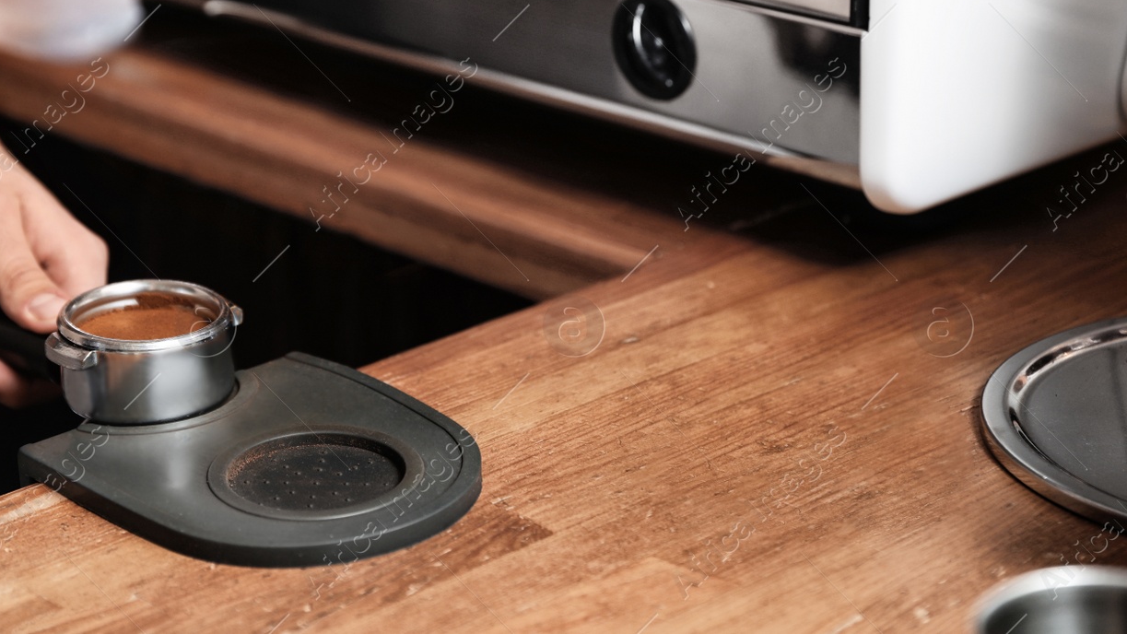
The metal rim @ (x=138, y=292) has a depth from the camera of 944 mm.
The range from the camera to the stainless steel portafilter basket is 882 mm.
The black rubber tamping mat @ (x=276, y=469) appears at a camera distance of 863 mm.
The point at (x=991, y=24) sits 971 mm from the camera.
In the real scene, the point at (x=1036, y=223) and the metal rim @ (x=138, y=292) are separated by 400 mm, point to point.
Going straight from the black rubber tamping mat @ (x=276, y=469) to the stainless steel portafilter basket @ (x=146, y=361) covers 64 mm.
